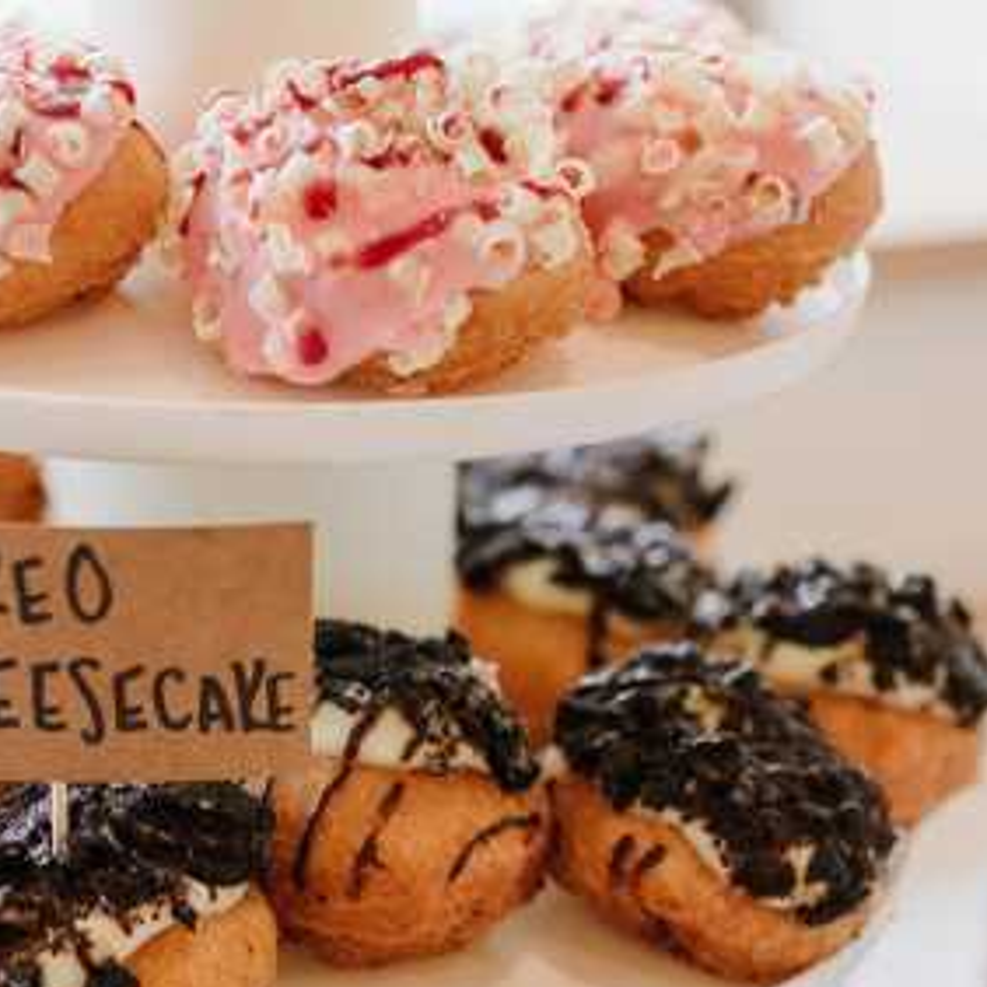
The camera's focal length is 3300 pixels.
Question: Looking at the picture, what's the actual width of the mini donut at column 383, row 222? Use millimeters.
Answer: Around 61 millimeters.

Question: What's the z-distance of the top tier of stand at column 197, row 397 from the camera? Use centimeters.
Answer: Around 50.0 centimeters.

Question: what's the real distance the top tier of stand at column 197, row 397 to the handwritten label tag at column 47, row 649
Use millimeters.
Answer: Around 49 millimeters.

